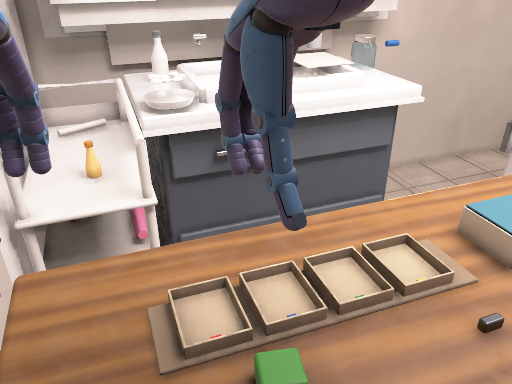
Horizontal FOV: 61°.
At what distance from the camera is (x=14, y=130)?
298 millimetres

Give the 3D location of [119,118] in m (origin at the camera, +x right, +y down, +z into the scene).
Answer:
(-0.507, -0.273, 1.599)

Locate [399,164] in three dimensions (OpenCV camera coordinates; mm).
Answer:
(907, -174, 2723)

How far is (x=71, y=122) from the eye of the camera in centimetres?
154.7

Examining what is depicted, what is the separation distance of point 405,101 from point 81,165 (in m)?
1.103

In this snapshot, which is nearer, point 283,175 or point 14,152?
point 283,175

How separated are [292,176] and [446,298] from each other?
36.1 cm

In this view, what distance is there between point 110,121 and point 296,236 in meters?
1.146

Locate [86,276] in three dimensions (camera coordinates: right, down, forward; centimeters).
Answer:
(-22.5, 11.2, 57.3)

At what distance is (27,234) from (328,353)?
81.1 centimetres

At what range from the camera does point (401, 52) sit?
2.363 metres

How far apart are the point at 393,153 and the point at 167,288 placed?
235.2cm

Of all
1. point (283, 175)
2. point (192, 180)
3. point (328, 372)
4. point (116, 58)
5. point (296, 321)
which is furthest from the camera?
point (116, 58)

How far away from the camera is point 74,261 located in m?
1.199

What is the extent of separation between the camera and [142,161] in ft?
3.323

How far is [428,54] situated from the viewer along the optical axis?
243.0 centimetres

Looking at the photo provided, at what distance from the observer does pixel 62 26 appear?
1.752 m

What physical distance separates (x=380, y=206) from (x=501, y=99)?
2.544 m

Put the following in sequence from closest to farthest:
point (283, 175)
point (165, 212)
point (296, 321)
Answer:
point (283, 175)
point (296, 321)
point (165, 212)

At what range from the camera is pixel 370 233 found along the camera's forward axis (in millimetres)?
658

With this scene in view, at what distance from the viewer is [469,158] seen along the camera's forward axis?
111.07 inches

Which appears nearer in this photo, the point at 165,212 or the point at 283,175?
the point at 283,175

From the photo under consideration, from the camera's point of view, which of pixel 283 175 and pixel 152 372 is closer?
pixel 283 175
